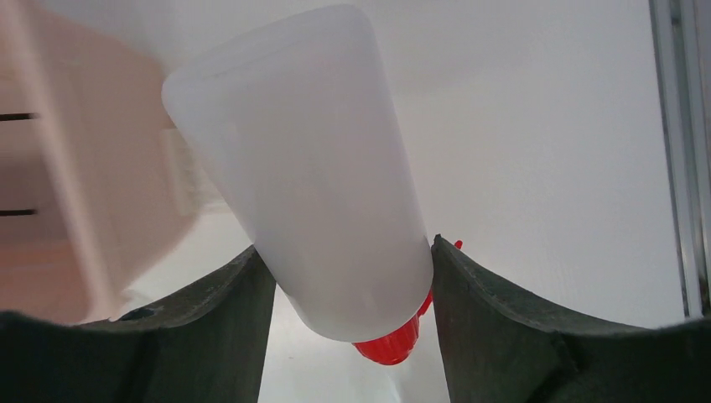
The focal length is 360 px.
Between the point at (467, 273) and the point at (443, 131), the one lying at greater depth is the point at (443, 131).
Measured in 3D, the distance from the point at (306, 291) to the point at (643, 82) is 12.6 in.
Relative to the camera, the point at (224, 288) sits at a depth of 3.5 in.
